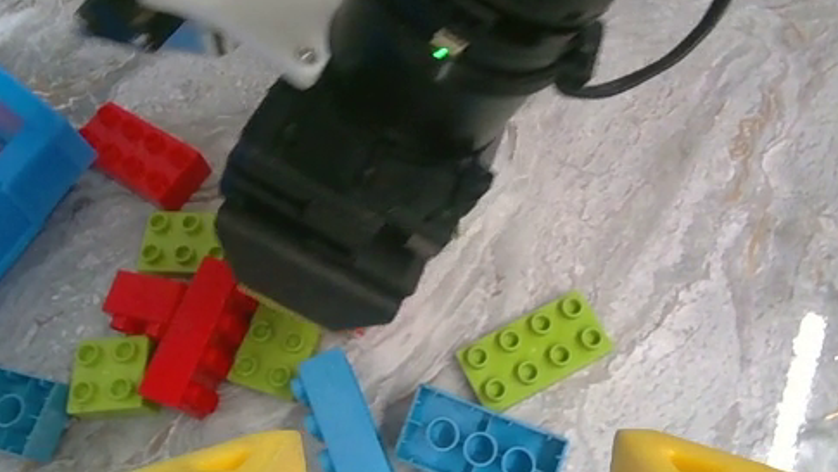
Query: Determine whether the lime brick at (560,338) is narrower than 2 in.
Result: Yes.
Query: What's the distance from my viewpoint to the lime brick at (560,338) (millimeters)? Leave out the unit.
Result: 301
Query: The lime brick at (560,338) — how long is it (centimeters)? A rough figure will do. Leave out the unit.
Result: 6
